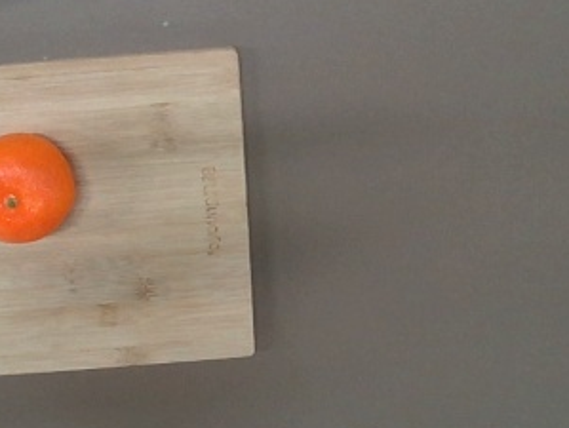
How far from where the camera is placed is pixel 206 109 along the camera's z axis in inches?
20.52

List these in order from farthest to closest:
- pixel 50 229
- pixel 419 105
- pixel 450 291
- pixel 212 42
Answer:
pixel 450 291 > pixel 419 105 > pixel 212 42 > pixel 50 229

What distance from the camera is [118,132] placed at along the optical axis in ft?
1.694

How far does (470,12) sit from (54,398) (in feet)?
1.422

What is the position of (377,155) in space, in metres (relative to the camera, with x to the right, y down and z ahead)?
(0.067, -0.044, 0.563)

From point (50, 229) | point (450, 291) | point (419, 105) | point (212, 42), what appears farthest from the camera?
point (450, 291)

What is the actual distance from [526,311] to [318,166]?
20.7 cm

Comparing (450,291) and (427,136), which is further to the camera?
(450,291)

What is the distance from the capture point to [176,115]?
519 millimetres

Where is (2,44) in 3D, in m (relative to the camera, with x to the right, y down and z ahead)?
(-0.199, -0.120, 0.496)

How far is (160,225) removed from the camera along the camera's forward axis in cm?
54.1

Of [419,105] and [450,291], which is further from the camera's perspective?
[450,291]

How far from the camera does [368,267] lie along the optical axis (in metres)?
0.589

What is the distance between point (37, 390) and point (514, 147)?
0.415 m

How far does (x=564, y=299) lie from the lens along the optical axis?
0.623m

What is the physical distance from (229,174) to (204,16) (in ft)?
0.376

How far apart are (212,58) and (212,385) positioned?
10.32 inches

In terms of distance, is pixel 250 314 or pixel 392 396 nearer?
pixel 250 314

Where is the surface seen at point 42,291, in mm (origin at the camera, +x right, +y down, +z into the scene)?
(-183, 59, 542)

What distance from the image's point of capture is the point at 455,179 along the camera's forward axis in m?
0.579

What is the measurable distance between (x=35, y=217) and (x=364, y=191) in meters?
0.245

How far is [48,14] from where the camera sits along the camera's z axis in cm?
49.5

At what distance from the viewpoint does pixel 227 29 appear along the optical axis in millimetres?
518
